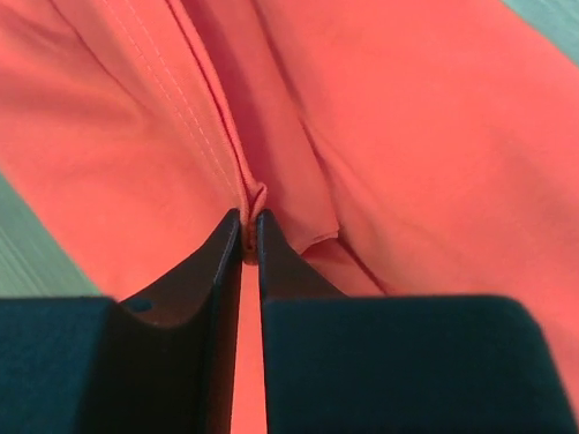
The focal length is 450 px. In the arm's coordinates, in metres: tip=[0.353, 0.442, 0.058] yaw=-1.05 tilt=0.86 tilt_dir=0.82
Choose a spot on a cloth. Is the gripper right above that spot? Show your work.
Cloth: pixel (165, 53)
Spot straight below the gripper: (281, 202)
Error right in the picture ~ -0.035 m
Error up in the picture ~ 0.057 m
Picture right, in the arm's axes = (cos(yaw), sin(yaw)) = (cos(-1.05), sin(-1.05)) = (0.498, -0.867)
Picture up, in the arm's axes = (-sin(yaw), cos(yaw)) = (0.867, 0.498)
Move = error right * picture right + error up * picture up = -0.035 * (0.498, -0.867) + 0.057 * (0.867, 0.498) = (0.032, 0.059) m
New position = tip + move = (0.353, 0.442) + (0.032, 0.059) = (0.385, 0.501) m
Distance to move = sqrt(0.032**2 + 0.059**2) = 0.067 m
Lined up (within 0.02 m)? 0.067 >= 0.02, so no
